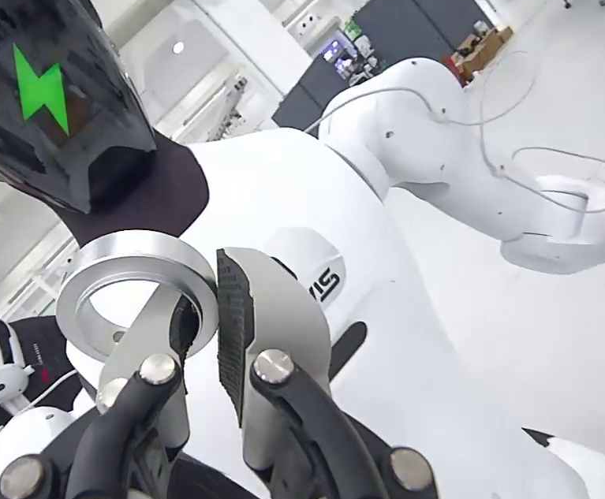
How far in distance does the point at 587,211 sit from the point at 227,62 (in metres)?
5.561

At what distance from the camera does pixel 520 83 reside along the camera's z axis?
10.136 feet

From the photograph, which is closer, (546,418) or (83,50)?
(83,50)

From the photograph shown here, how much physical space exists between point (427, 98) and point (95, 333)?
1.134 feet

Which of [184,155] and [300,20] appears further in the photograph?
[300,20]

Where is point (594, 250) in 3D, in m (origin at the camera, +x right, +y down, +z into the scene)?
(0.338, 0.001, 0.481)

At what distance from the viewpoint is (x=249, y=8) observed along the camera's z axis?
4662mm

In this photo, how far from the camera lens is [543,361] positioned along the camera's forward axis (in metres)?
1.369

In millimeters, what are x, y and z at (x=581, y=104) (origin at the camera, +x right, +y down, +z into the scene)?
(1576, -825, 2366)

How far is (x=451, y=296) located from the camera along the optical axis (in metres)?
1.990

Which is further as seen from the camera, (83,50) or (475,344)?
(475,344)

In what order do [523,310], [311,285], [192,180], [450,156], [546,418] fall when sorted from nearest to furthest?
[311,285], [192,180], [450,156], [546,418], [523,310]

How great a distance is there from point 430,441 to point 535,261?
1.087ft

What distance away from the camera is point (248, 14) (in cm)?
466.2

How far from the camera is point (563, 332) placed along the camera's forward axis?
1.403 m

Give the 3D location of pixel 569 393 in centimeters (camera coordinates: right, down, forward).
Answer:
(81.1, 44.0, 122.0)

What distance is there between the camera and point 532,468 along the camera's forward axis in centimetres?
38.2

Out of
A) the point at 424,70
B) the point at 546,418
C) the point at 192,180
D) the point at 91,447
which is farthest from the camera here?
the point at 546,418

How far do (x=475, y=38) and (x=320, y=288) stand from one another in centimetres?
412.1

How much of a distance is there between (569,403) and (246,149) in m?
1.332

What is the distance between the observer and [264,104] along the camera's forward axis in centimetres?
528.3

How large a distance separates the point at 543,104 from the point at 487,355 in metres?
1.917

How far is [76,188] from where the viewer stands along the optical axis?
0.295 metres
